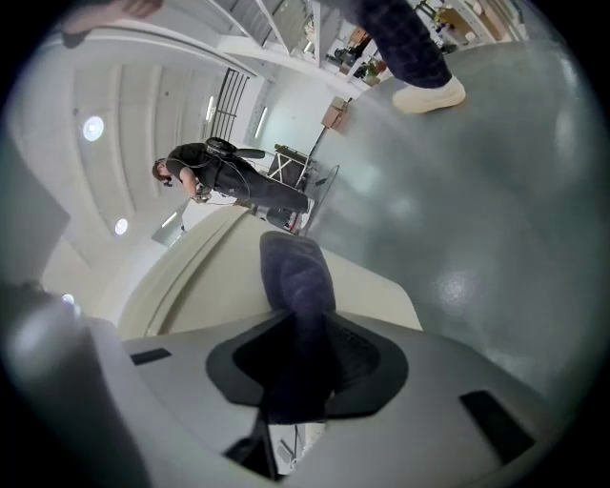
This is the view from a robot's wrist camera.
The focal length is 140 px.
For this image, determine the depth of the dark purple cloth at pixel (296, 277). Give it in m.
0.1 m
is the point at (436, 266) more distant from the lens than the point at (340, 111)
no
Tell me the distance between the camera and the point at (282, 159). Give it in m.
2.3 m
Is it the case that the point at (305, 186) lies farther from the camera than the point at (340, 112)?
yes
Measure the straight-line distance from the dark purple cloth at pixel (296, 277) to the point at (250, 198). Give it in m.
1.2 m
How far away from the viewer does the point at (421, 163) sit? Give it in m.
0.3 m
